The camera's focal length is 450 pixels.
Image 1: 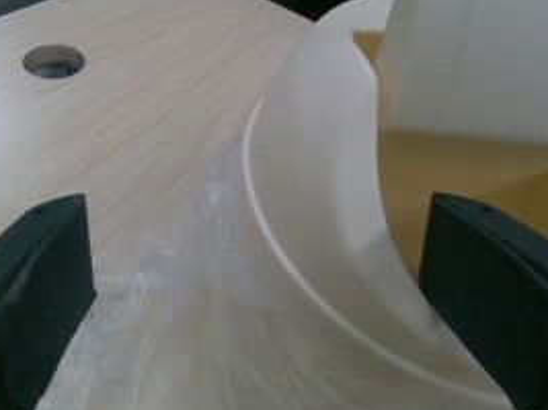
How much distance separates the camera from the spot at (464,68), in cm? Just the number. 9.2
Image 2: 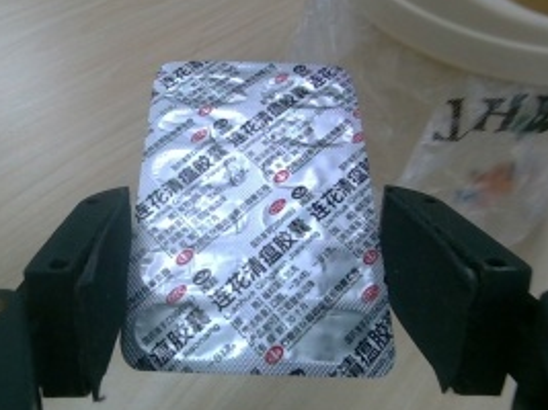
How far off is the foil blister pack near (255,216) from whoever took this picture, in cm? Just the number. 10.0
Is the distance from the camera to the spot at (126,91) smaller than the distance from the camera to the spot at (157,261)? no
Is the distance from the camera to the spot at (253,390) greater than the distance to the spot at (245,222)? yes
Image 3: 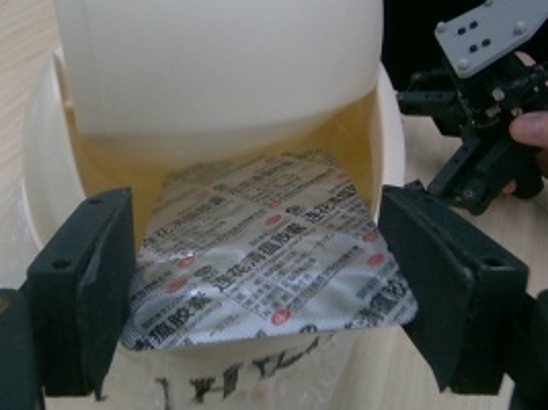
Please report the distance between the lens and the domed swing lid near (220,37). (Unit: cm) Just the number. 10.3
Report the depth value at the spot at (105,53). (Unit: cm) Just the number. 10.0
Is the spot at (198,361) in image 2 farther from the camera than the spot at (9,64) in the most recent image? no
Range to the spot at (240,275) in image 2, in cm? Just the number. 9.4
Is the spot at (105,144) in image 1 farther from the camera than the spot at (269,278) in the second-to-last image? yes
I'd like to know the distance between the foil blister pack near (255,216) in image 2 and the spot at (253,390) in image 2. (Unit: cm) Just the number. 13.1
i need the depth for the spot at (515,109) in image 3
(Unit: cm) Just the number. 29.8
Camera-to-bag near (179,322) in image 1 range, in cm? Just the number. 22.6
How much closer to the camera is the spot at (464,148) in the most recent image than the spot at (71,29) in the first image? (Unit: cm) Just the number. 5.2
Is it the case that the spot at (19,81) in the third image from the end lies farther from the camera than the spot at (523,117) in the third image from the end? yes
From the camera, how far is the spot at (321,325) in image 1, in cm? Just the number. 11.8
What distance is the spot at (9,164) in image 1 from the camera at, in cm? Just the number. 27.1
